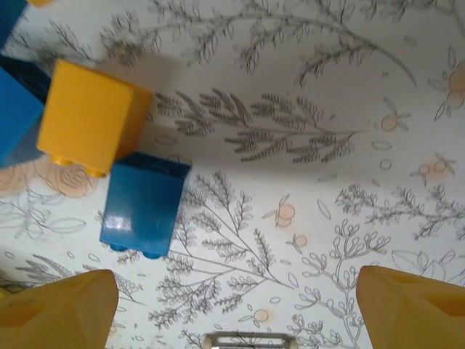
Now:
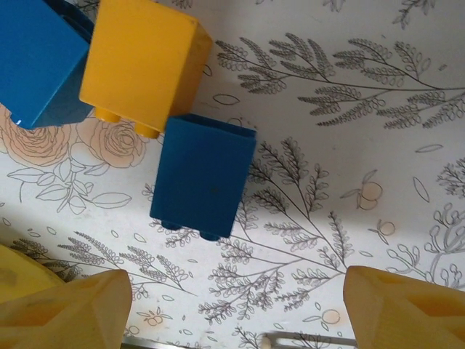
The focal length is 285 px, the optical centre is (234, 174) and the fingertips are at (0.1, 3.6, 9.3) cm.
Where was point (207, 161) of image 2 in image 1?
[145, 196]
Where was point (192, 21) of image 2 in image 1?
[130, 88]
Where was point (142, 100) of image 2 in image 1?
[91, 149]
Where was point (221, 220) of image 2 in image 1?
[159, 242]
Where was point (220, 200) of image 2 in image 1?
[158, 226]
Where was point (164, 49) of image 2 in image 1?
[108, 110]
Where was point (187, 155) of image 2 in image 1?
[129, 191]
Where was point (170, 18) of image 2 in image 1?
[112, 87]
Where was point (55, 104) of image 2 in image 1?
[15, 150]
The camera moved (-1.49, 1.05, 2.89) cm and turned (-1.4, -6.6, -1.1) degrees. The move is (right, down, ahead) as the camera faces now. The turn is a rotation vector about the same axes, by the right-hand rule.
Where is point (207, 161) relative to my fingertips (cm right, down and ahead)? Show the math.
Same point in image 1: (145, 196)
Lens distortion: small
With the camera's turn undone = (145, 196) rotated by (1.4, 6.6, 1.1) degrees = (180, 187)
Disparity in x = 180 − 207 = -27 px
Pixels from centre = 180 − 234 = -54 px
Depth = (focal length × move right − pixels from centre × move ahead) ÷ disparity = (285 × (-1.49) − (-54) × 2.89) ÷ (-27) = (-424.65 − (-156.06)) ÷ (-27) = -268.59 ÷ (-27) = 9.9 cm
Right of the camera = (x − centre x) × depth ÷ focal length = (207 − 234) × 9.9 ÷ 285 = -0.9 cm
Down from the camera = (y − centre y) × depth ÷ focal length = (161 − 174) × 9.9 ÷ 285 = -0.5 cm
From the fingertips = (right, down, depth) − fingertips = (-0.9, -0.5, 9.9) − (0.1, 3.6, 9.3) = (-1.0, -4.1, 0.6) cm
Is that point where the fingertips would close? no
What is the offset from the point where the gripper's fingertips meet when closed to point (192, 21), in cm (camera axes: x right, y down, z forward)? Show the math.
Same point in image 1: (130, 88)
Lens distortion: small
With the camera's turn undone = (130, 88) rotated by (1.4, 6.6, 1.1) degrees = (167, 82)
Disparity in y = 82 − 21 = 61 px
Pixels from centre = 82 − 174 = -92 px
Depth = (focal length × move down − pixels from centre × move ahead) ÷ disparity = (285 × 1.05 − (-92) × 2.89) ÷ 61 = (299.25 − (-265.88)) ÷ 61 = 565.13 ÷ 61 = 9.3 cm
Right of the camera = (x − centre x) × depth ÷ focal length = (192 − 234) × 9.3 ÷ 285 = -1.4 cm
Down from the camera = (y − centre y) × depth ÷ focal length = (21 − 174) × 9.3 ÷ 285 = -5.0 cm
From the fingertips = (right, down, depth) − fingertips = (-1.4, -5.0, 9.3) − (0.1, 3.6, 9.3) = (-1.5, -8.6, 0.0) cm
Is that point where the fingertips would close? no
